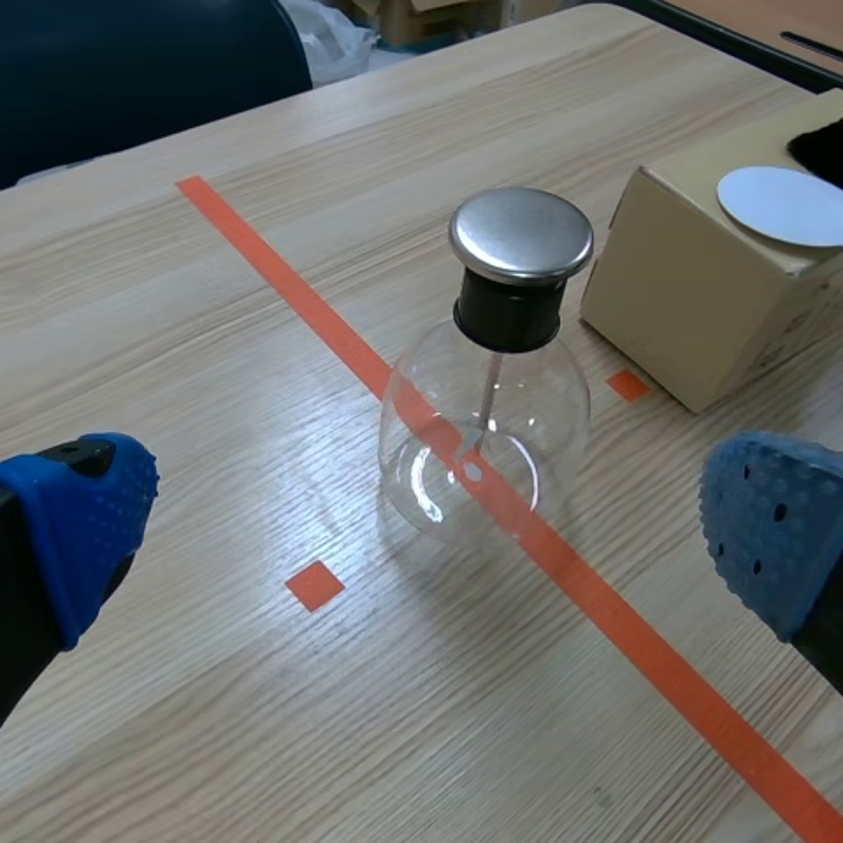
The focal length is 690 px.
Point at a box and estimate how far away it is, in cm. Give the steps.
Location: (685, 299)
Endpoints: (629, 179), (831, 285)
Size in the image = √((831 - 629)² + (285 - 179)²) = 228 px
Actual size ≈ 11.2 cm
Distance = focal length × actual size / size in the image = 690 × 11.2 / 228 = 33.9 cm
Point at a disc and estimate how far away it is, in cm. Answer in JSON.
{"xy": [794, 201], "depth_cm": 33.2}
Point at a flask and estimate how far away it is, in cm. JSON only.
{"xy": [483, 424], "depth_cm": 27.8}
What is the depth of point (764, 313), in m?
0.32
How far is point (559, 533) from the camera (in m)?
0.34
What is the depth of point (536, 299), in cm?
23.6
